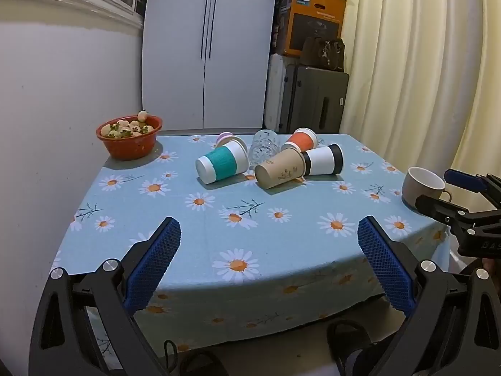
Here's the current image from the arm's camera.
- Looking from the camera, where would a wedge on the white mug near (420,183) stop it from drifting sideways into the tan cup near (286,165), right or left?
- Left
- If I poke the white mug near (420,183) on its right side, will it slide toward the centre of the photo?
- Yes
